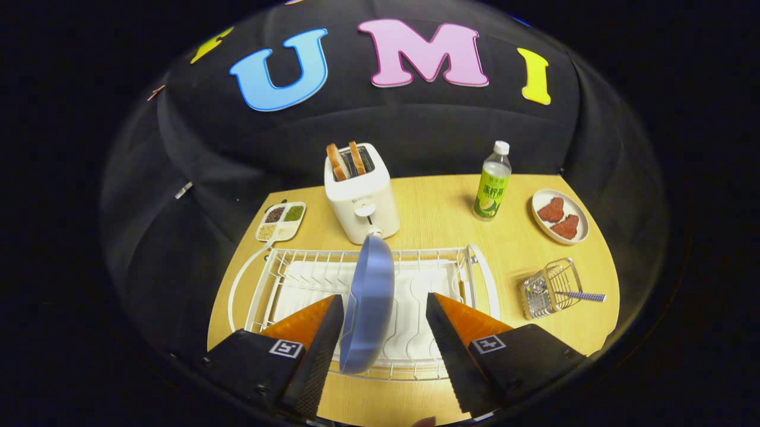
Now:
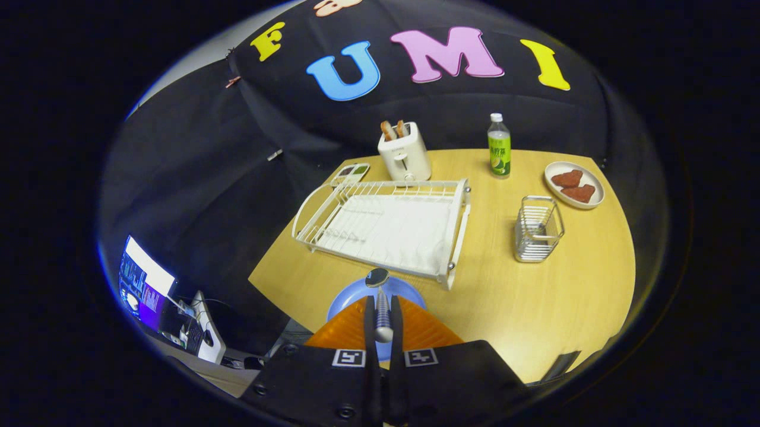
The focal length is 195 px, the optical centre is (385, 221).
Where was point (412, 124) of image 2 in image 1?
[369, 148]
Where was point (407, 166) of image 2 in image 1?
[373, 220]
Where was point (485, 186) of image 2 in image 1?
[471, 232]
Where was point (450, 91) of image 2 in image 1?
[417, 101]
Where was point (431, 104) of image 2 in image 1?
[389, 116]
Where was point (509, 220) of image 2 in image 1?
[511, 277]
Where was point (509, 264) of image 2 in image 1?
hidden
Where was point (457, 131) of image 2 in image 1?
[417, 153]
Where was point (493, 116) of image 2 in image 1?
[497, 146]
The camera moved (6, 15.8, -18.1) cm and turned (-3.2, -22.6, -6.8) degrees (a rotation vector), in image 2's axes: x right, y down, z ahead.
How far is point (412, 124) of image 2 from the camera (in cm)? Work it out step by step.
Same point in image 1: (369, 148)
Lens distortion: too large to triangulate
Depth ~ 57.2 cm
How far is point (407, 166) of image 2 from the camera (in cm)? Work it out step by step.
Same point in image 1: (373, 220)
Lens distortion: too large to triangulate
Depth ~ 52.8 cm
